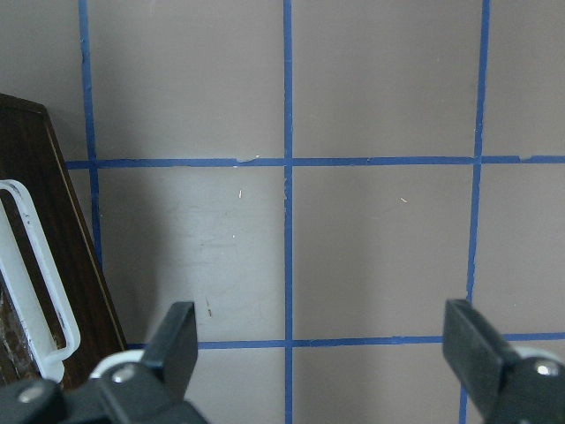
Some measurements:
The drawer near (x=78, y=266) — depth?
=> about 45.9cm
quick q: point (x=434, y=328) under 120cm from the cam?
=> yes
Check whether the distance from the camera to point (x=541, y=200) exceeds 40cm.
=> yes
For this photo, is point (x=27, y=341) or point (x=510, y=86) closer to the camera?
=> point (x=27, y=341)
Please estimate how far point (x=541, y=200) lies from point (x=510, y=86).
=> about 14.9cm
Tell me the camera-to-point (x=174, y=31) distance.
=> about 47.6cm
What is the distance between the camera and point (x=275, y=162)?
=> about 50.2cm
